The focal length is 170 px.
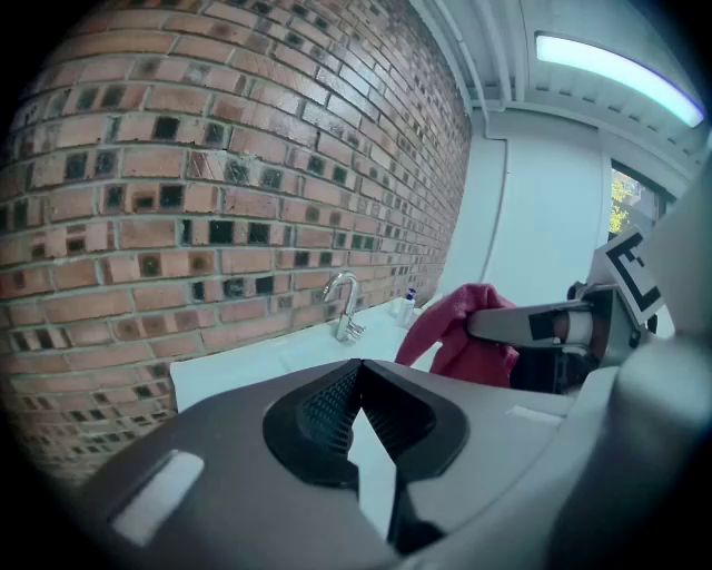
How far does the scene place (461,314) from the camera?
13.5 cm

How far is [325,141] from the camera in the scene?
336 mm

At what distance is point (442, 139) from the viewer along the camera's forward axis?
0.734 m

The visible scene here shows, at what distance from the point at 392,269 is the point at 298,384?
75.1cm

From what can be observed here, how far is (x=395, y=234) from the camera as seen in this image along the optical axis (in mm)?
697

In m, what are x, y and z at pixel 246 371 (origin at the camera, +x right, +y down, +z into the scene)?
(-0.267, 0.216, 0.333)

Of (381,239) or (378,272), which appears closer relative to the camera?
(381,239)

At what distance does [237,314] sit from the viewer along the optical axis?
0.340 meters

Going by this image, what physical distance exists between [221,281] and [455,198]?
1.545 metres

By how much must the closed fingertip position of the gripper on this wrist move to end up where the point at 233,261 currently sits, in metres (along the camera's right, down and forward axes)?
(-0.264, -0.096, 0.189)

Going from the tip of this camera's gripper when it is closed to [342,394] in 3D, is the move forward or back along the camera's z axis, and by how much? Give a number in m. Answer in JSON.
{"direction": "back", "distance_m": 0.027}

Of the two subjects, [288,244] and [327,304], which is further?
[327,304]

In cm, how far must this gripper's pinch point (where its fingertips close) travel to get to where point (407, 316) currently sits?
70.1

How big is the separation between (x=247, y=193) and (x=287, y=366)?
0.418m

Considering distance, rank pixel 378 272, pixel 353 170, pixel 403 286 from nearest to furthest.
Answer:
pixel 353 170 < pixel 378 272 < pixel 403 286

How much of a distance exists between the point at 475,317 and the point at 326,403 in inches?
5.33

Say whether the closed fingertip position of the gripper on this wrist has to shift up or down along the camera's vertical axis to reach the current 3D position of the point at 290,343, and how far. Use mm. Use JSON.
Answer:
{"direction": "down", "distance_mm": 127}

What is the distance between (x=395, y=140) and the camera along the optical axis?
0.494 meters

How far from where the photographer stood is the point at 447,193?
1.009 meters

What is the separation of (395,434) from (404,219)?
762 mm

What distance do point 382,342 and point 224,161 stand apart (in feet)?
2.300

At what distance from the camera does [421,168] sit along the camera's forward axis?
2.195ft

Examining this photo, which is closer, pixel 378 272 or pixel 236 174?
pixel 236 174

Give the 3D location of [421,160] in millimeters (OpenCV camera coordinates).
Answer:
(292, -558, 648)

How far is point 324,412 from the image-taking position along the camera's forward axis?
2.71 inches

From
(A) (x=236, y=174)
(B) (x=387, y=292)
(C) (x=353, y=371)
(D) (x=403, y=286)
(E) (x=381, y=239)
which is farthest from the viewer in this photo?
(D) (x=403, y=286)

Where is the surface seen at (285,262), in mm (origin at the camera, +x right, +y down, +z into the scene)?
(-176, -48, 390)
